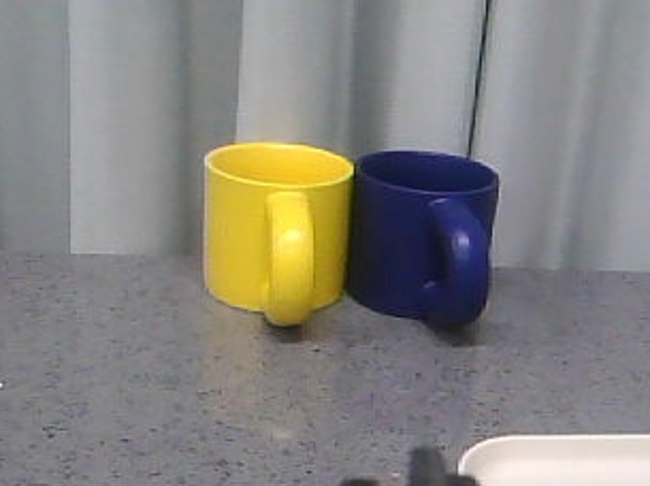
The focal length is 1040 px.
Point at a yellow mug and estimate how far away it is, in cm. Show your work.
Location: (275, 244)
Edge pixels: (205, 234), (346, 234)
Size in pixels = 346 − 205 = 141 px
Real size ≈ 8.3 cm
Distance = focal length × real size ÷ size in pixels = 1040 × 8.3 ÷ 141 = 61.2 cm
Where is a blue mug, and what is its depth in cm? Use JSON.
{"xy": [423, 218], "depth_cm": 59.2}
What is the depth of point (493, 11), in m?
0.649
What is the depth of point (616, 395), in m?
0.559
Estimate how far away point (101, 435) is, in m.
0.476
